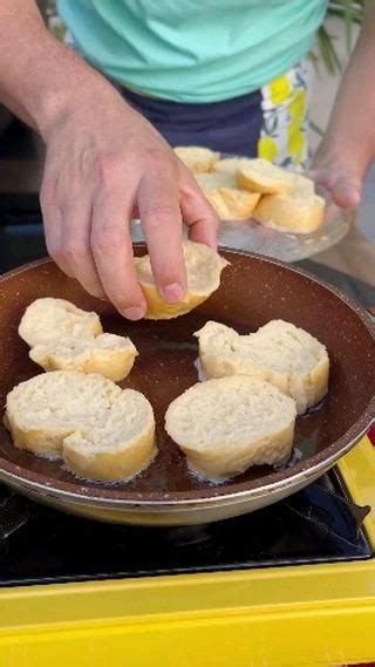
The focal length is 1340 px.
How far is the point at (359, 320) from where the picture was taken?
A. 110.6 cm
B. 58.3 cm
A. 110.6 cm
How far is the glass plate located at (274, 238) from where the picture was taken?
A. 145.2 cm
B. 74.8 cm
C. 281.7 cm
A. 145.2 cm
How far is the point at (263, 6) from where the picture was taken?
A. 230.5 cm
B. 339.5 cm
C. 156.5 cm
C. 156.5 cm
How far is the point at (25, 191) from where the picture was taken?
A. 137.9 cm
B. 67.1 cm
A. 137.9 cm
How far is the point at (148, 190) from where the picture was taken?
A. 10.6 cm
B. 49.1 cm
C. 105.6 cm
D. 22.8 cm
C. 105.6 cm
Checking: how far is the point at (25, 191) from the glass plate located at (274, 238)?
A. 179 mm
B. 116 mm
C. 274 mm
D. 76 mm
C. 274 mm
